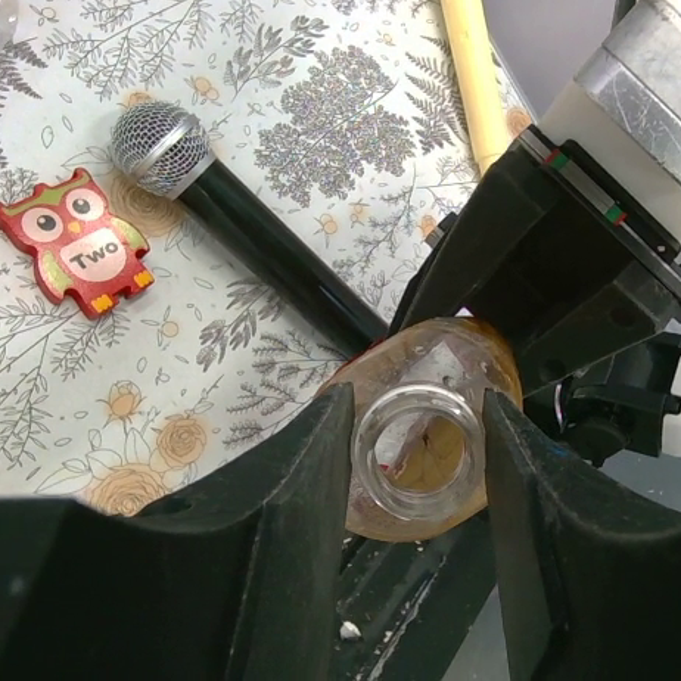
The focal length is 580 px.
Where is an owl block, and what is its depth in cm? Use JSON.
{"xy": [84, 249], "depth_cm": 29.6}
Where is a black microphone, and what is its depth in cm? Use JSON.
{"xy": [159, 146], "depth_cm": 29.9}
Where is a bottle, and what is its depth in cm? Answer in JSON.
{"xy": [422, 382], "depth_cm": 14.8}
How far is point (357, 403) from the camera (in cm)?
15.1
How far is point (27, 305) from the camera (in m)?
0.292
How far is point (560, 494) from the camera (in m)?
0.081
